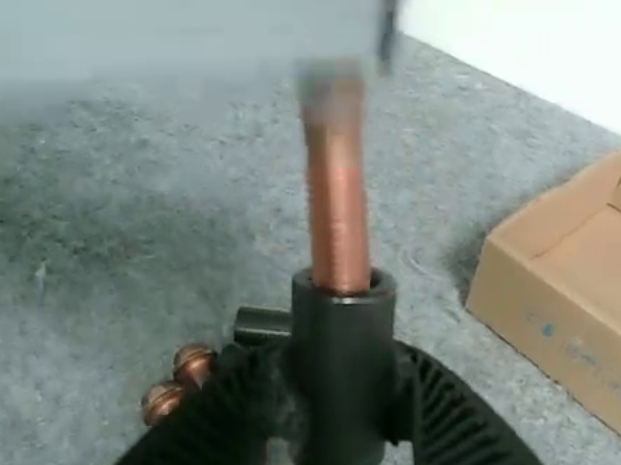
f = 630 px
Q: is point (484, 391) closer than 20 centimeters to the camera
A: no
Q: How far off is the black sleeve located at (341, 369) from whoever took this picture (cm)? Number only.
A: 10.5
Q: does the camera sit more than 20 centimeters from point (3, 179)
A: yes
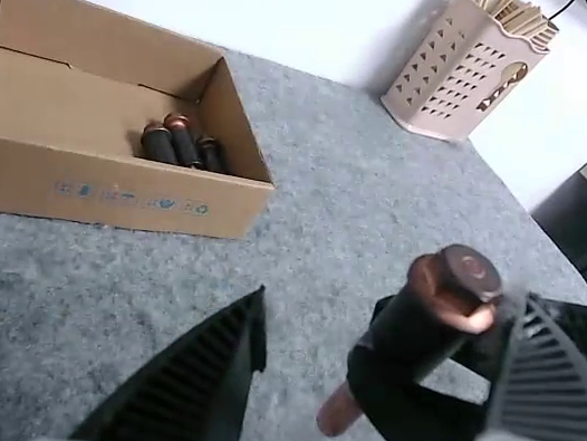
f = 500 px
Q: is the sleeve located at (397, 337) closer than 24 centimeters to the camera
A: yes
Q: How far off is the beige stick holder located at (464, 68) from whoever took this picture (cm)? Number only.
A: 61.5
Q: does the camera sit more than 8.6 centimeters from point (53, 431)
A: yes
